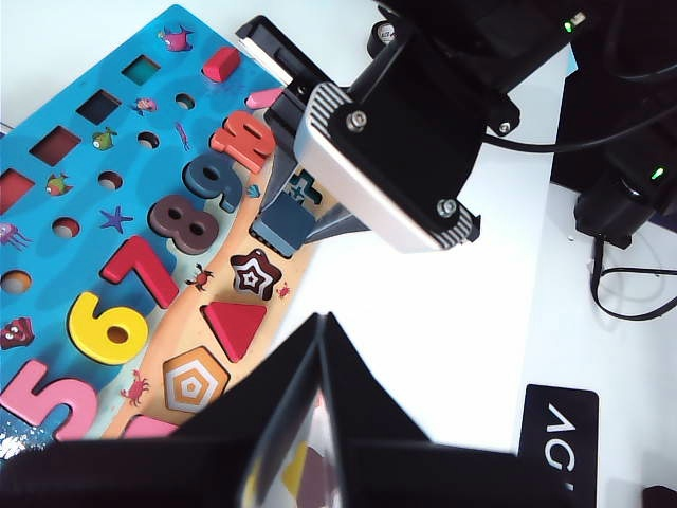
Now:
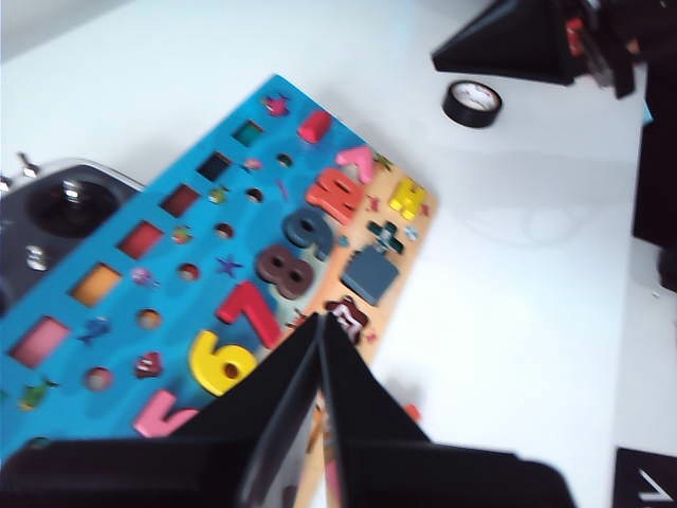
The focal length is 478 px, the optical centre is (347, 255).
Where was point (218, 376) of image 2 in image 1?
[101, 341]
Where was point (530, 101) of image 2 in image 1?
hidden
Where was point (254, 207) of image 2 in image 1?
[147, 154]
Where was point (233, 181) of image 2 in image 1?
[122, 124]
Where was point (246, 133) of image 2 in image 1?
[139, 70]
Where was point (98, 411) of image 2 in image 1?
out of view
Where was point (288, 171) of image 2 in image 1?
[189, 114]
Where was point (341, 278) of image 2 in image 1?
[250, 231]
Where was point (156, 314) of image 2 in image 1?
[25, 276]
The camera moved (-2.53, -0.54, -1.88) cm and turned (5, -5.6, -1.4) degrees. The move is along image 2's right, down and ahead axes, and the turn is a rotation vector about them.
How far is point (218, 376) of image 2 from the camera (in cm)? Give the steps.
Same point in image 1: (101, 341)
Lens distortion: small
With the camera's turn undone = (101, 341) rotated by (-5, 5.6, 1.4) degrees = (151, 375)
Disparity in x = 151 - 218 = -67 px
Pixels from centre = 151 - 347 = -196 px
Depth = (focal length * move right - pixels from centre * move ahead) / disparity = (478 * (-2.53) - (-196) * (-1.88)) / (-67) = (-1209.34 - 368.48) / (-67) = -1577.82 / (-67) = 23.5 cm
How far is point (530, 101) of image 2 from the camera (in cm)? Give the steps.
Same point in image 1: hidden, so can't triangulate
Depth ≈ 51.0 cm
